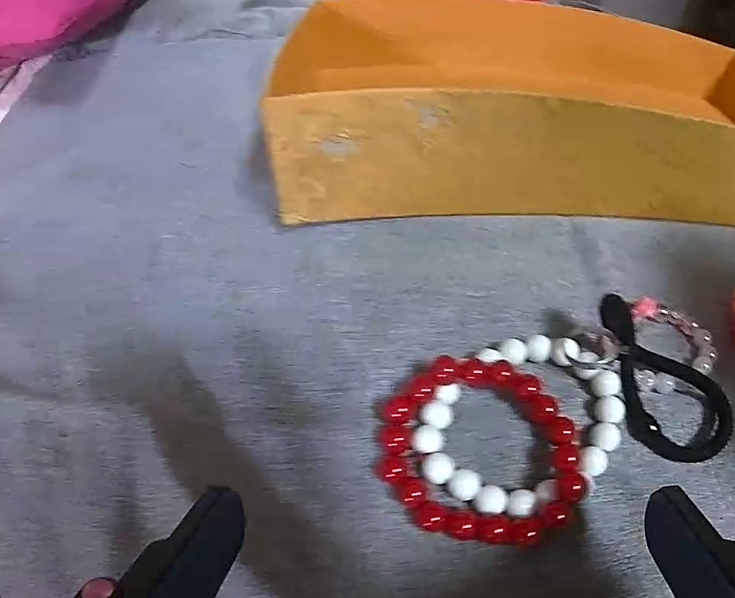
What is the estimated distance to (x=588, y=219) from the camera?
20.3 cm

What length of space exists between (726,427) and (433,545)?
107 millimetres

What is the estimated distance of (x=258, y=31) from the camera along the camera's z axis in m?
0.421

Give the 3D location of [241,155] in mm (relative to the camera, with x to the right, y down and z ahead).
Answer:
(-76, -85, 265)

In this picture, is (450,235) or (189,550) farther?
(450,235)

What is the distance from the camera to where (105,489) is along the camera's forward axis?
0.138m

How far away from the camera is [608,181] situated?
189mm

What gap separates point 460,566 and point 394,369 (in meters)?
0.070

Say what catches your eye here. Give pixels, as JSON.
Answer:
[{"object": "red bead bracelet", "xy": [480, 450]}, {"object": "black hair tie", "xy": [665, 396]}]

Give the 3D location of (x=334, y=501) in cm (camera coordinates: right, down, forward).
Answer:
(-1.1, 6.0, 13.3)

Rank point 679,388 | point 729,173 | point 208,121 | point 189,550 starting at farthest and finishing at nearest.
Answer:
point 208,121, point 729,173, point 679,388, point 189,550

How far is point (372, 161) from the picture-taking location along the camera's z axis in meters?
0.186

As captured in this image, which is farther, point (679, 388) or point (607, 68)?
point (607, 68)

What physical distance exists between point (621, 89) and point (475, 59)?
4.78 inches

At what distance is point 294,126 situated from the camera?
0.566ft

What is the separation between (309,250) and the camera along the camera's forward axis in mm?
205

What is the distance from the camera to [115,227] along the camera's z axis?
0.762ft

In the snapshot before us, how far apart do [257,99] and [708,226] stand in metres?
0.303
